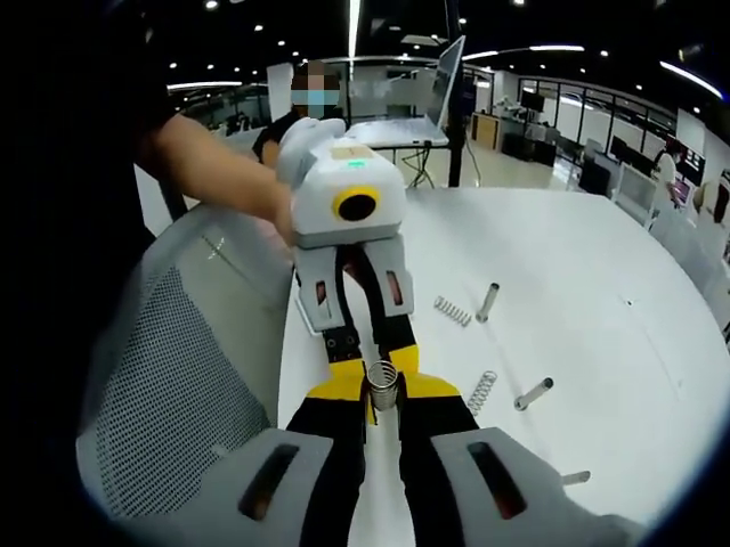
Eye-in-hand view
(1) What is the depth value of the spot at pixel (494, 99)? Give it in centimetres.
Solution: Approximately 427.3 centimetres
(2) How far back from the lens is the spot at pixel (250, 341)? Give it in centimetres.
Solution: Approximately 24.9 centimetres
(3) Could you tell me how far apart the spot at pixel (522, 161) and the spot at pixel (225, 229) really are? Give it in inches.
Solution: Approximately 207.7 inches
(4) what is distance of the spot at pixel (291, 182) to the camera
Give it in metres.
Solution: Approximately 0.140 metres
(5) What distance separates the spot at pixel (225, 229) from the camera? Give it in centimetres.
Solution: Approximately 26.5 centimetres
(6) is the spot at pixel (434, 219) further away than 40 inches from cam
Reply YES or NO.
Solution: NO
